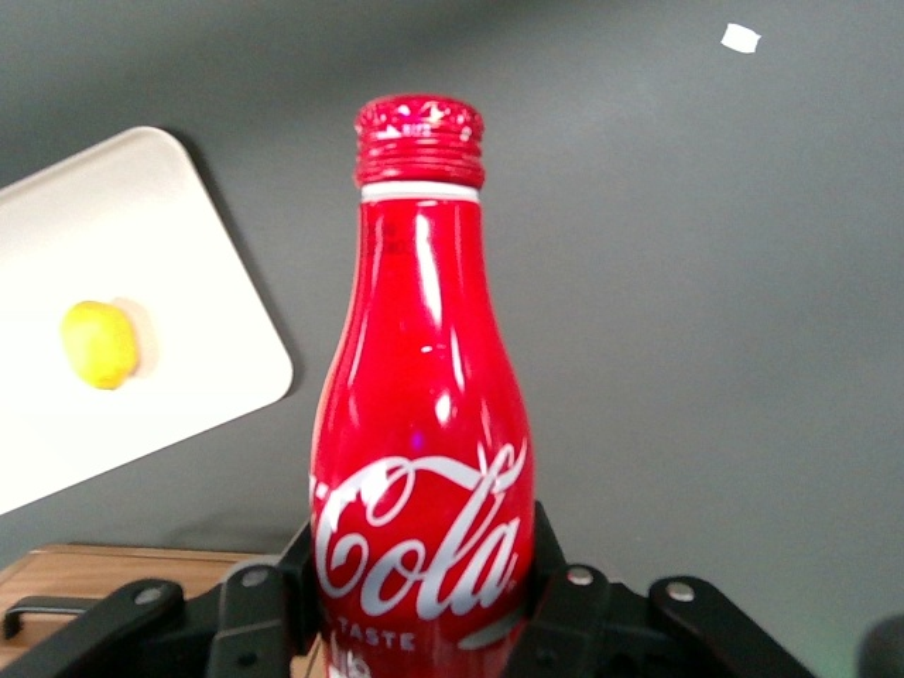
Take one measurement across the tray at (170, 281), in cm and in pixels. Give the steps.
Real size ≈ 27.7 cm
Edge pixels: (37, 172), (152, 452)
Apparent size = sqrt((152 - 37)^2 + (452 - 172)^2) = 303 px
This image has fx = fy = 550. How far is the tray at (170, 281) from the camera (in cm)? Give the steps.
Distance = focal length * real size / apparent size = 550 * 27.7 / 303 = 50.3 cm
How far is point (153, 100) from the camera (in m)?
0.469
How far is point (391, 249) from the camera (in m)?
0.109
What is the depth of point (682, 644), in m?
0.089
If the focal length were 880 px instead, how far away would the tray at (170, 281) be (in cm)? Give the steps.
Distance = focal length * real size / apparent size = 880 * 27.7 / 303 = 80.4 cm
